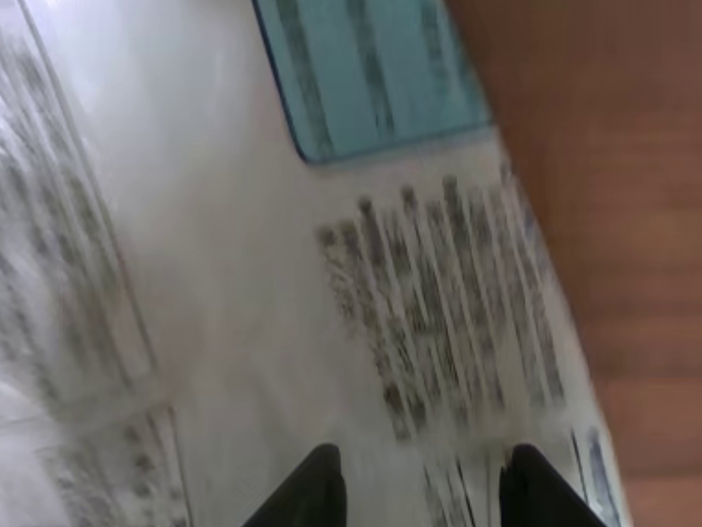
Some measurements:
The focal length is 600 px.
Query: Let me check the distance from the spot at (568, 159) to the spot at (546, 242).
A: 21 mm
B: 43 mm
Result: A: 21 mm
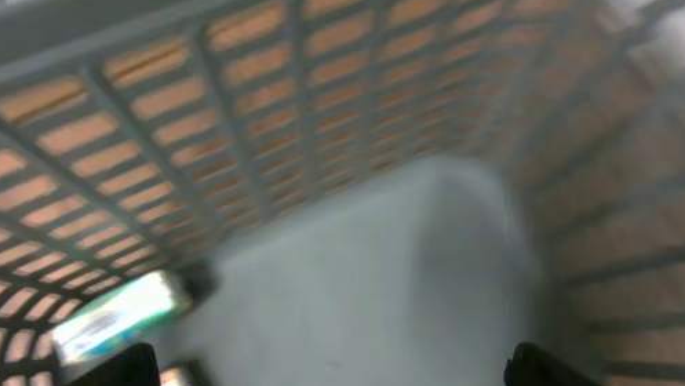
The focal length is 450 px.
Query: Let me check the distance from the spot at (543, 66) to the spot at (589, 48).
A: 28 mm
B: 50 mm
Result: A: 28 mm
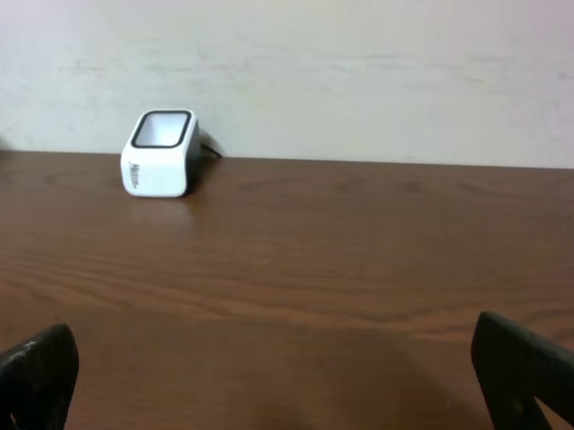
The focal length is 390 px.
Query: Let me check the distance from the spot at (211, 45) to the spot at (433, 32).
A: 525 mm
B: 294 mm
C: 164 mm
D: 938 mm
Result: B: 294 mm
